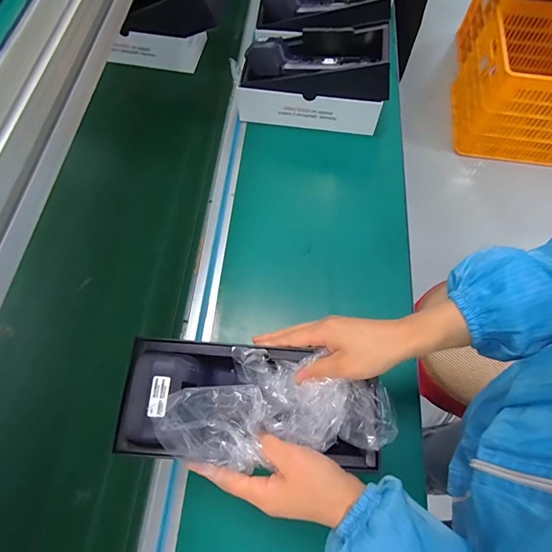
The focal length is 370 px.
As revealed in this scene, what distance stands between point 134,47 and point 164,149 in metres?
0.23

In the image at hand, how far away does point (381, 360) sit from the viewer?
35.3cm

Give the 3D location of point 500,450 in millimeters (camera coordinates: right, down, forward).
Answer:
(171, 133, 282)

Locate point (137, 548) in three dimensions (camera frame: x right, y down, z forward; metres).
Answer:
(-0.169, 0.333, 0.451)

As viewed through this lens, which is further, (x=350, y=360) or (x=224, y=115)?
(x=224, y=115)

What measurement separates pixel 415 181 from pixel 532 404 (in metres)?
1.51

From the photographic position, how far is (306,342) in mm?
378

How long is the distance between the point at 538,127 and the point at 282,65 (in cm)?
134.5

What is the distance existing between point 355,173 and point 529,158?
1.28m

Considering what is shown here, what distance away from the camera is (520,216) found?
1.64 metres

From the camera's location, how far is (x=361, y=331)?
0.36 meters

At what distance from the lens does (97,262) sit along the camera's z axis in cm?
60.6

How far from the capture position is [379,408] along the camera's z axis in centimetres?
36.2

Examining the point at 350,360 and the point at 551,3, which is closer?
the point at 350,360

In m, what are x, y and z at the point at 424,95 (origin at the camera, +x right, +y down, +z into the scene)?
(0.683, -0.831, 1.694)

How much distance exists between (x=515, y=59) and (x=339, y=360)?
1.93 meters

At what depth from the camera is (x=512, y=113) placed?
1408mm

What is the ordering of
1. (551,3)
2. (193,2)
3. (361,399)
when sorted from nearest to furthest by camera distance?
1. (361,399)
2. (193,2)
3. (551,3)

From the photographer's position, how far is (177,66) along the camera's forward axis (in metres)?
0.76

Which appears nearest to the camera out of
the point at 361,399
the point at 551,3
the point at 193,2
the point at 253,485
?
the point at 253,485

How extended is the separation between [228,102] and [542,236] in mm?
1568

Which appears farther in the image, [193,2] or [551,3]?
[551,3]

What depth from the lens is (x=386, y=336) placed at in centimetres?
35.2
